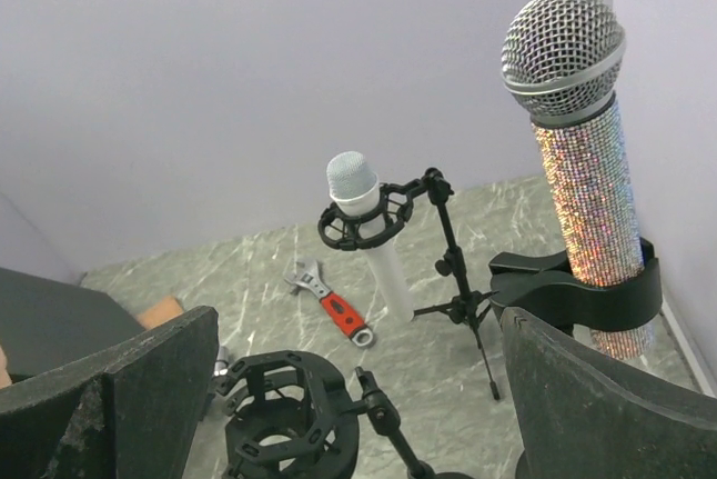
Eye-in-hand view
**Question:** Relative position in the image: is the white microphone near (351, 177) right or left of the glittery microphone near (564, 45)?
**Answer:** left

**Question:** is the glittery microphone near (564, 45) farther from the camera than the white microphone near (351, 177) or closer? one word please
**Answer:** closer

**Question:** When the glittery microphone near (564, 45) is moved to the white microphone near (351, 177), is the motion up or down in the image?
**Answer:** down

